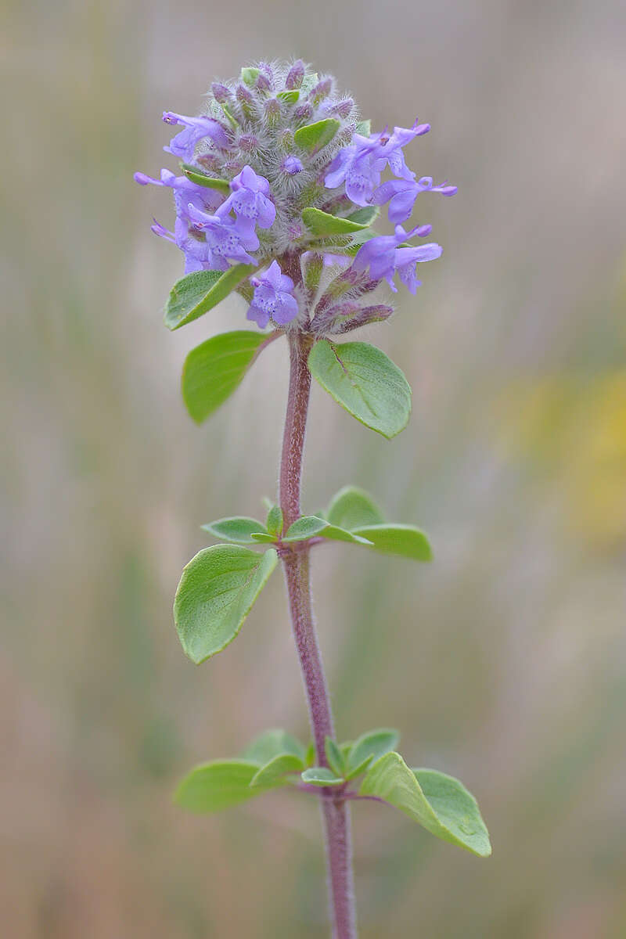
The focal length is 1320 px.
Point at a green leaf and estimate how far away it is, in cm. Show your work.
Position in the image: (429, 802)
Edges: (372, 765), (490, 845)
Size in the image = sqrt((490 - 372)^2 + (845 - 765)^2) = 143 px
Real size ≈ 1.8 cm
Depth = focal length * real size / size in the image = 1320 * 1.8 / 143 = 16.6 cm
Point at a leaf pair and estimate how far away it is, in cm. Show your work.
Position in the image: (343, 766)
Edges: (197, 766), (476, 803)
Size in the image = sqrt((476 - 197)^2 + (803 - 766)^2) = 281 px
Real size ≈ 3.7 cm
Depth = focal length * real size / size in the image = 1320 * 3.7 / 281 = 17.4 cm
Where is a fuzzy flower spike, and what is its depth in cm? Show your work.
Position in the image: (293, 197)
Edges: (163, 113), (414, 290)
Size in the image = sqrt((414 - 163)^2 + (290 - 113)^2) = 307 px
Real size ≈ 3.8 cm
Depth = focal length * real size / size in the image = 1320 * 3.8 / 307 = 16.3 cm
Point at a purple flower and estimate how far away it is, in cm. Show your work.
Position in the image: (396, 257)
Edges: (352, 266), (441, 248)
Size in the image = sqrt((441 - 352)^2 + (266 - 248)^2) = 91 px
Real size ≈ 1.1 cm
Depth = focal length * real size / size in the image = 1320 * 1.1 / 91 = 16.0 cm
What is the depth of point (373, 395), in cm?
16.1
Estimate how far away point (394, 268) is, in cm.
16.7
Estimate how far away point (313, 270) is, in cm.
16.9
